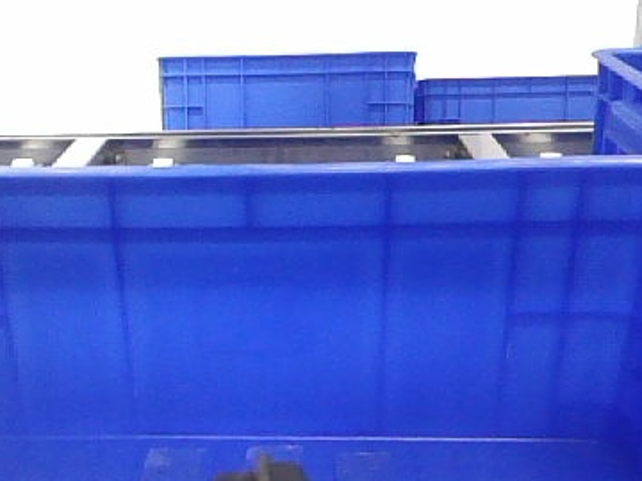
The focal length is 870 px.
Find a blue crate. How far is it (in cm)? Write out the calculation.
Location: (295, 91)
Edges: (163, 94), (414, 87)
Apparent size = sqrt((414 - 163)**2 + (94 - 87)**2) = 251 px
Physical size ~ 38.7 cm
Distance = focal length * physical size / apparent size = 870 * 38.7 / 251 = 134.1 cm
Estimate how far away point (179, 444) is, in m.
0.48
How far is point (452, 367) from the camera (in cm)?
45.8
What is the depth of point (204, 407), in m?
0.48
